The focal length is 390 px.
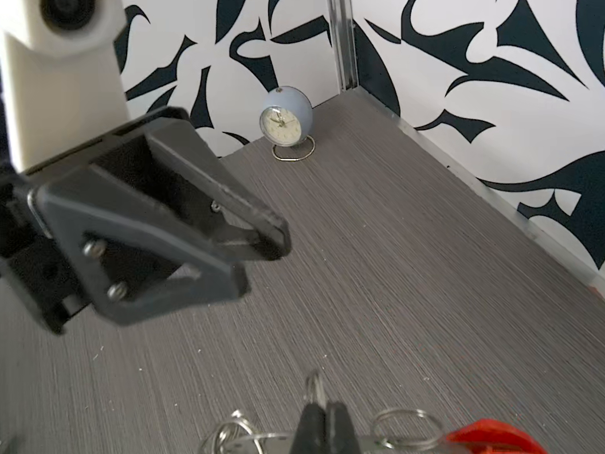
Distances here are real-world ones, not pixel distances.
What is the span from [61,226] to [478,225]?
48.0cm

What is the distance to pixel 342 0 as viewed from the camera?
0.66 meters

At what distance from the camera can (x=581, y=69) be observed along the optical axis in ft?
1.17

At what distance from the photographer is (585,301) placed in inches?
16.38

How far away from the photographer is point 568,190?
0.44m

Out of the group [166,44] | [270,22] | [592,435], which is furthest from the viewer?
[270,22]

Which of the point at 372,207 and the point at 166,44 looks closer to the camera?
the point at 372,207

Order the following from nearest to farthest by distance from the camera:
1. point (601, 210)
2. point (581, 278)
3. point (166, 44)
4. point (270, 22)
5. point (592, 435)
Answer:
point (592, 435) < point (601, 210) < point (581, 278) < point (166, 44) < point (270, 22)

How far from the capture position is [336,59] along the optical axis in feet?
2.47

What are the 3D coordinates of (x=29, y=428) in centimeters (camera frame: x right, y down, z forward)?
(-31.1, 21.4, 48.2)

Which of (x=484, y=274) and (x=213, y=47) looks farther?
(x=213, y=47)

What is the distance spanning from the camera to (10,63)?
0.443ft

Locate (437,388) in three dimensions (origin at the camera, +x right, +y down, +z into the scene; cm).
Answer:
(14.3, 15.7, 40.3)

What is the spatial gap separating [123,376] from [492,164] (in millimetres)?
549

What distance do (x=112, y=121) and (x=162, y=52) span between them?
493mm

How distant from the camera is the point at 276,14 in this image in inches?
25.42

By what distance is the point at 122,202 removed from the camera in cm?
14.6

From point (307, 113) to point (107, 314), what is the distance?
488mm

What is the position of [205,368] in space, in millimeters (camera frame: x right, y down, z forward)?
(-111, 154, 474)

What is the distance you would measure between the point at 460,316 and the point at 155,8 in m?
0.57

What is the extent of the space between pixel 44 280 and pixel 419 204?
0.47m

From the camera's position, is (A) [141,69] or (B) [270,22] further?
(B) [270,22]

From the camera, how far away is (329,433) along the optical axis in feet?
0.27
